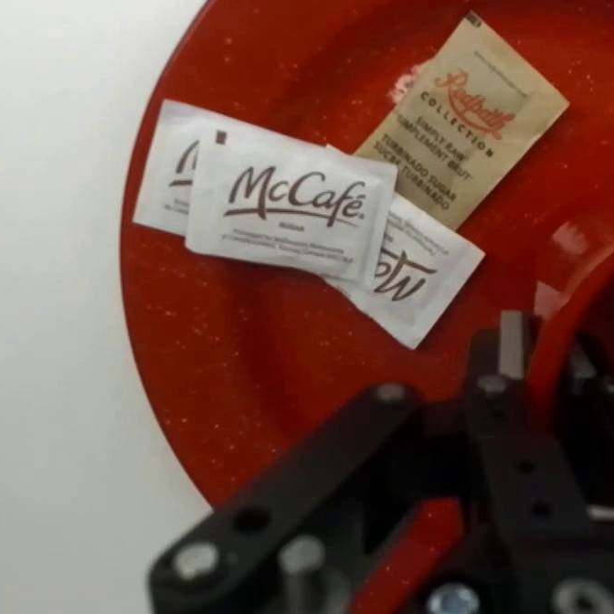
* **the brown packet @ (x=469, y=131) grip opening:** 57 mm
* **sensor-to-brown packet @ (x=469, y=131) distance:** 217 mm
